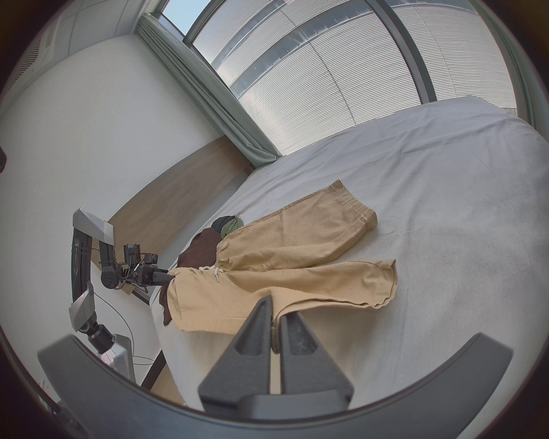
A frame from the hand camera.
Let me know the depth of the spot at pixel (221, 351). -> 0.224 meters
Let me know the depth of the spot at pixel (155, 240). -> 0.793 meters
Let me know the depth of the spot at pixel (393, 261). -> 0.171 meters
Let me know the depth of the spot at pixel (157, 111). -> 0.866 meters
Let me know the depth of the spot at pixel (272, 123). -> 1.162 meters
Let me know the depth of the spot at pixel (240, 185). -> 1.352 meters
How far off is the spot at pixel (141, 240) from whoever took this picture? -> 0.732 meters
